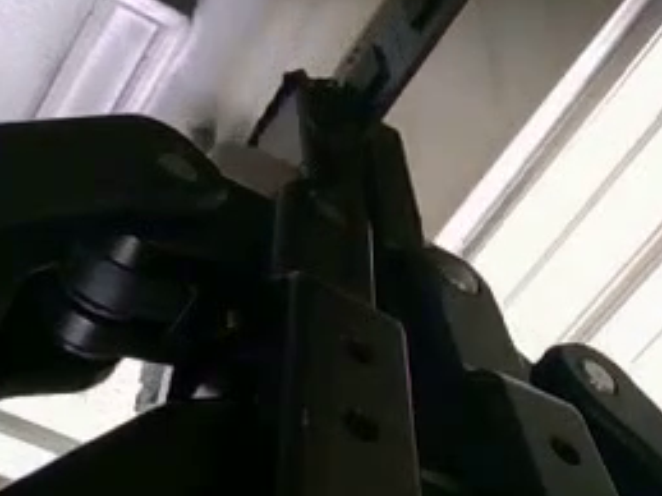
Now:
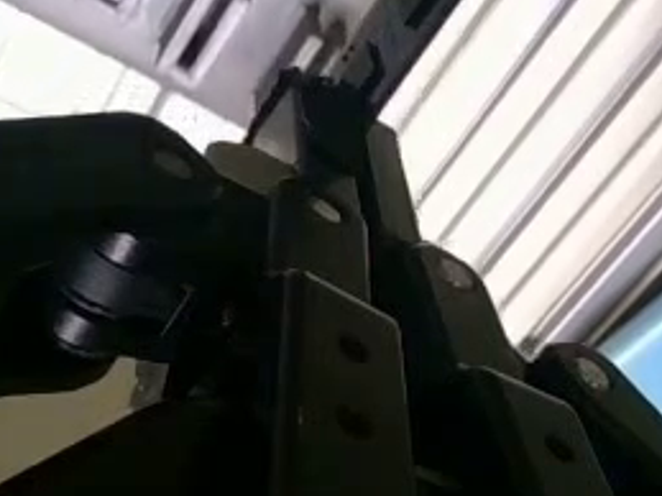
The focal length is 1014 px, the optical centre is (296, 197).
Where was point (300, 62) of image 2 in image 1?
hidden
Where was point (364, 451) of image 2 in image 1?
on the gripper
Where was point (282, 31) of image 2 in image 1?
hidden
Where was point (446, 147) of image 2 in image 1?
hidden
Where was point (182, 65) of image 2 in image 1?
hidden
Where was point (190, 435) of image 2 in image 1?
on the gripper
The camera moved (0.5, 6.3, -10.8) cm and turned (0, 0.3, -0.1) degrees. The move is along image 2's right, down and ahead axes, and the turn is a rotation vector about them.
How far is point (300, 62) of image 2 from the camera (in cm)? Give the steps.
Same point in image 1: hidden, so can't triangulate
Depth: about 32.4 cm
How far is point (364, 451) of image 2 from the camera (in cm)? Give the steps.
Same point in image 1: it moves with the camera, so can't triangulate
Depth: about 8.0 cm
